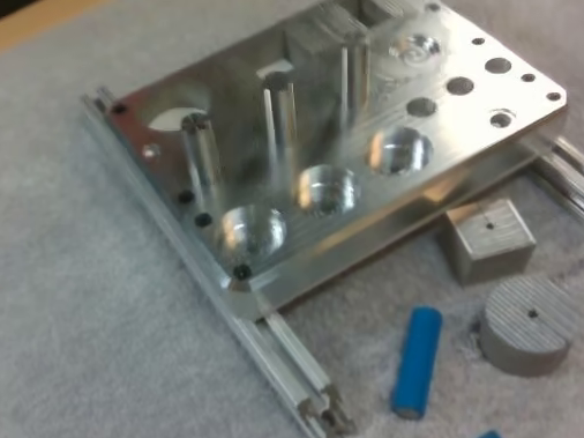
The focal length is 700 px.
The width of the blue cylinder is 1.8 centimetres.
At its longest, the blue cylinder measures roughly 6.7 centimetres.
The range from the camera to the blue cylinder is 39.2 centimetres.
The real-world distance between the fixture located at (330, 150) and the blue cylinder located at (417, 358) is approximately 13.7 centimetres.
